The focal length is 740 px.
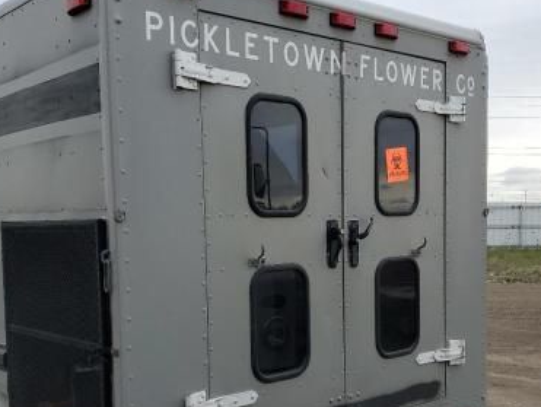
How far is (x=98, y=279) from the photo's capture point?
296 cm

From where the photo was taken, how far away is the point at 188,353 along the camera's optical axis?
10.2ft

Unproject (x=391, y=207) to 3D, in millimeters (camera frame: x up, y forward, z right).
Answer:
(-25, 4012, 657)

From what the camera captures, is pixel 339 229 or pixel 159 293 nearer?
pixel 159 293

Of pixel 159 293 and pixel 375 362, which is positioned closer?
pixel 159 293

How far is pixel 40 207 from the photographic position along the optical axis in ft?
11.2

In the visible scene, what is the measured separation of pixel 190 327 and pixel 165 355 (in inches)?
6.6

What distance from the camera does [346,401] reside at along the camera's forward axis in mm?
3736

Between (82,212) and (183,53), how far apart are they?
0.78 metres

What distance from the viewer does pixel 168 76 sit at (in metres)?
3.08

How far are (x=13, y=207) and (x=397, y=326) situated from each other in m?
2.10

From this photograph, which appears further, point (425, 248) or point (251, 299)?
point (425, 248)

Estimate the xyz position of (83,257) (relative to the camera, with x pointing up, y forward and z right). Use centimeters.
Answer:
(-22, 304, -77)

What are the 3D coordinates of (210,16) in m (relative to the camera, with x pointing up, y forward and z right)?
(0.80, 3.25, -0.26)

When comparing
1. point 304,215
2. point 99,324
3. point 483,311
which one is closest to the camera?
point 99,324

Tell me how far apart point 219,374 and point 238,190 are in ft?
2.70

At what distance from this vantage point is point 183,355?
3.10 meters

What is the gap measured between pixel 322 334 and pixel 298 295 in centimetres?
26

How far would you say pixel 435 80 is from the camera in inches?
168

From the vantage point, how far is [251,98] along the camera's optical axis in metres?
3.38

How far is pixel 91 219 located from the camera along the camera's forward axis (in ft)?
9.98

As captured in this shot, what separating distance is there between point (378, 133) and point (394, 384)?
1364mm

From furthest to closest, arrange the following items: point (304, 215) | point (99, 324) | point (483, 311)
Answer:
1. point (483, 311)
2. point (304, 215)
3. point (99, 324)
